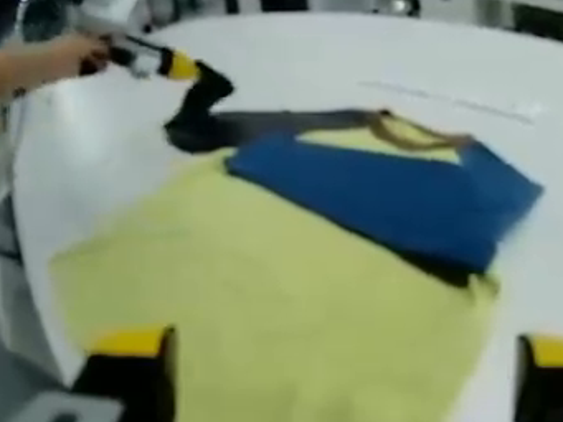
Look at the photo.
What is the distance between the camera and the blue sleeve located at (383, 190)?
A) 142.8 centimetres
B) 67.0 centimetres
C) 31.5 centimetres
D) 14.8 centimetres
C)
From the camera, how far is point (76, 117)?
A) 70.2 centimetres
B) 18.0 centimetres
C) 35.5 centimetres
A)
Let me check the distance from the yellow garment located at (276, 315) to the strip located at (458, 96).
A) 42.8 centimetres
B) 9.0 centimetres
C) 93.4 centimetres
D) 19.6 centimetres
A)
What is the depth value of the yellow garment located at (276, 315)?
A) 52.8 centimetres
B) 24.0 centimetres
B)
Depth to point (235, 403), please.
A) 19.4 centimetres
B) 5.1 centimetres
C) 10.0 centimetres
A)
